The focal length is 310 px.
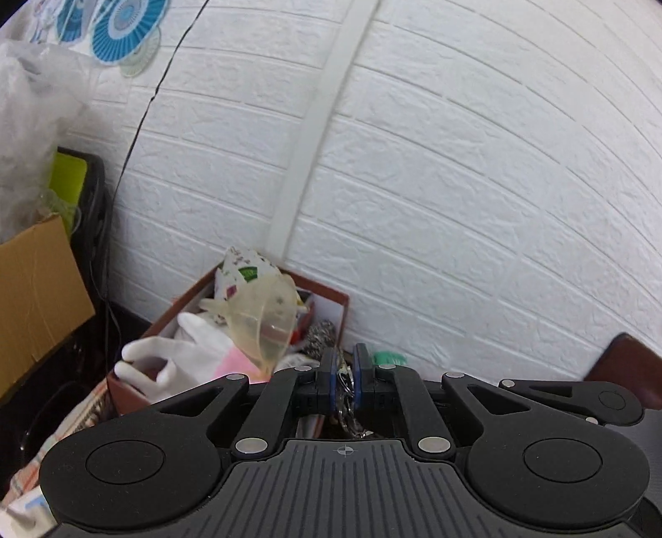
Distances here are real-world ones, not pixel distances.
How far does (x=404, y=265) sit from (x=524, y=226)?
0.19 meters

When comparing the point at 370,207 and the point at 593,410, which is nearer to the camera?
the point at 593,410

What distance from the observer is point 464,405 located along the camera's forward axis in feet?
0.24

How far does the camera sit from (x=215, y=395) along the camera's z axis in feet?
0.28

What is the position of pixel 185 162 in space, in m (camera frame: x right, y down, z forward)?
(-0.234, -0.171, 0.439)

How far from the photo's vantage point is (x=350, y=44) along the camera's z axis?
1.084 feet

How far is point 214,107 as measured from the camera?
1.305 feet

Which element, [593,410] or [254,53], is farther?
[254,53]

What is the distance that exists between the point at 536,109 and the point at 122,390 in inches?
22.39

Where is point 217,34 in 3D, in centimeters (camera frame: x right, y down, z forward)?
(-17.5, -35.8, 34.9)

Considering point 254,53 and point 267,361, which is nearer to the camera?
point 267,361

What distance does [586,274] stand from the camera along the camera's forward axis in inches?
15.28

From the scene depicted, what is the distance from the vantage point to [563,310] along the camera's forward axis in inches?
16.51

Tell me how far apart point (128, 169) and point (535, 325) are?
0.77 m

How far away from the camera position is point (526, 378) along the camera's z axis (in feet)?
1.58

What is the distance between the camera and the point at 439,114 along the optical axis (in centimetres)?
35.3

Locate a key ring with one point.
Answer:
(345, 398)

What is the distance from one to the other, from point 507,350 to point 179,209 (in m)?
0.61
